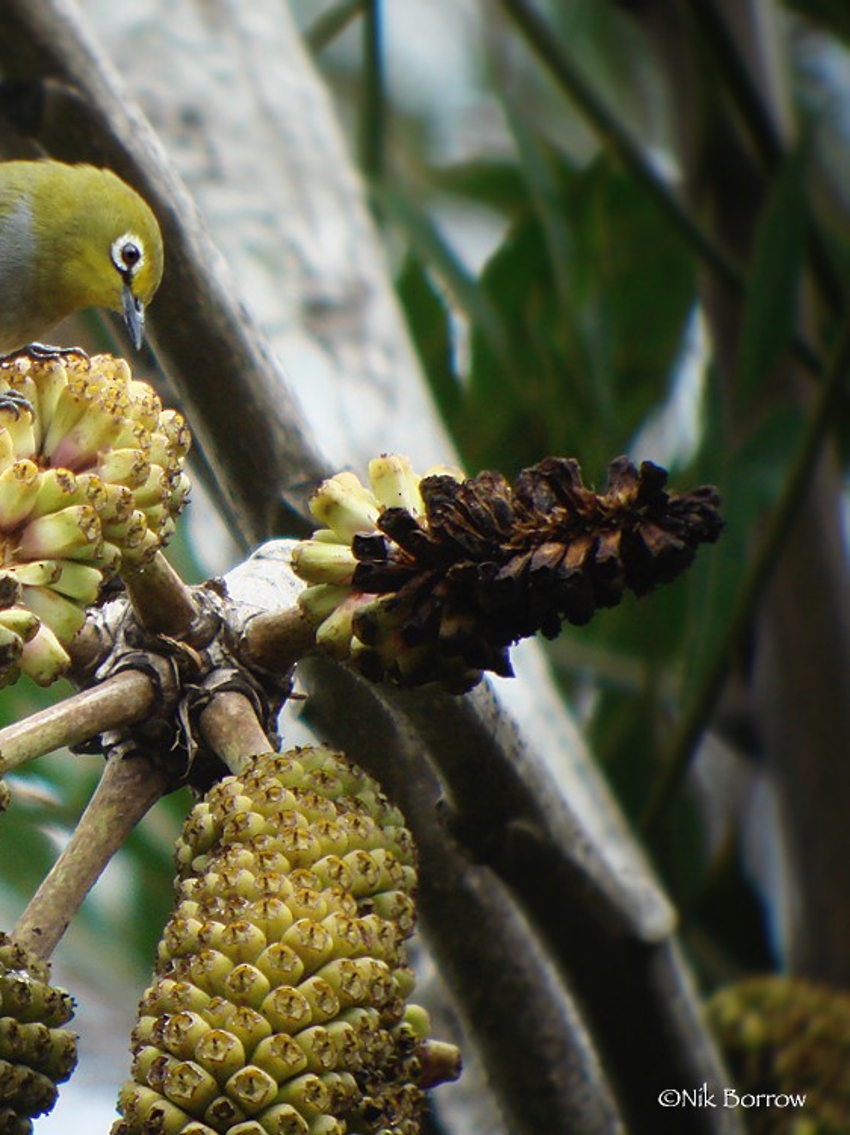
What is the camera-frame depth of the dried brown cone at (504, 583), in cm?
472.5
